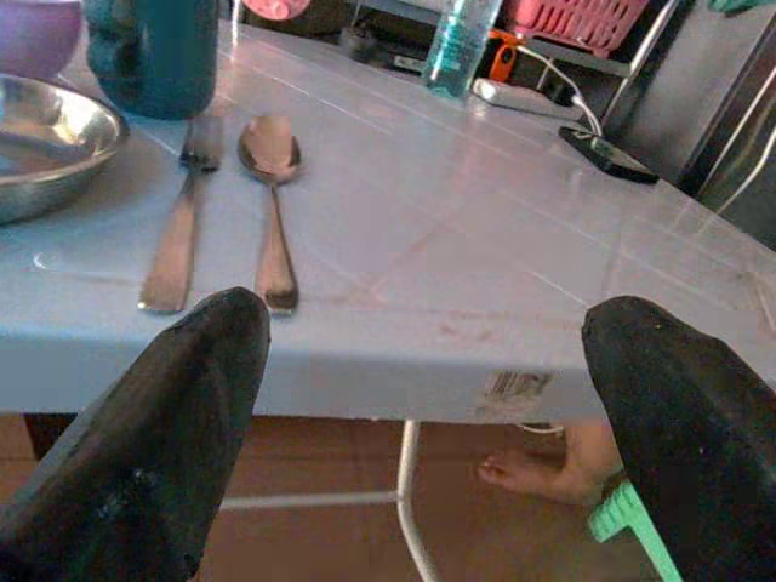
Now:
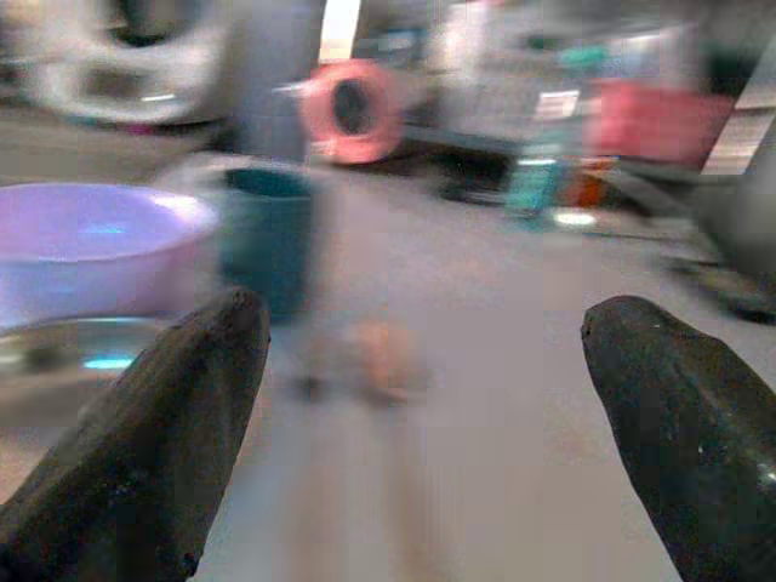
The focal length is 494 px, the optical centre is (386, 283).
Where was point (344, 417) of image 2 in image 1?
[230, 183]
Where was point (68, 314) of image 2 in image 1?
out of view
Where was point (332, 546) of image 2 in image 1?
[206, 250]
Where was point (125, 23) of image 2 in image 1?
out of view
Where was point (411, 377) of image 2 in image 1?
[299, 169]
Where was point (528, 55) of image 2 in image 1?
out of view
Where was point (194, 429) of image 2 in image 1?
on the gripper
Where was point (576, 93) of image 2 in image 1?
out of view
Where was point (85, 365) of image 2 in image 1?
out of view
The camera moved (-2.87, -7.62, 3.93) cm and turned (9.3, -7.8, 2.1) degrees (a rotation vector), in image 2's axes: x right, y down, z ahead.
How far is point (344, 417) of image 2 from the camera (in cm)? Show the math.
In image 1: (230, 183)
Lens distortion: small
Without the rotation = (230, 183) rotated by (-9.3, 7.8, -2.1) degrees = (302, 271)
Parallax in y = 271 - 417 = -146 px
Pixels from centre = 271 - 283 = -12 px
Depth = (focal length · move down - pixels from centre · move ahead) / parallax = (494 · (-7.62) - (-12) · 3.93) / (-146) = (-3764.28 - (-47.16)) / (-146) = -3717.12 / (-146) = 25.5 cm
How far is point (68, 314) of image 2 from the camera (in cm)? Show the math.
In image 1: out of view, so can't triangulate
Depth by eye ≈ 25.0 cm
